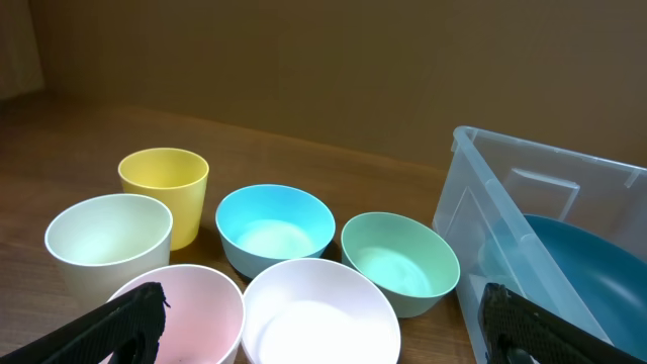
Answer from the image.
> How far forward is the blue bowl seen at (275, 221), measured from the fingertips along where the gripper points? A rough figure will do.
257 millimeters
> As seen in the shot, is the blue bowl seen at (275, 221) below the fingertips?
no
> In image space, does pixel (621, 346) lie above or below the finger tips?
below
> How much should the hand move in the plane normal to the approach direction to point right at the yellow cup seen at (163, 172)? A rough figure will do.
left 165 millimeters, down 66 millimeters
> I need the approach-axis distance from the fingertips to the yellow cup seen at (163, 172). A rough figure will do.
234 millimeters
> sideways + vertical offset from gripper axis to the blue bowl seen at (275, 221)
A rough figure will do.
left 58 millimeters, down 140 millimeters
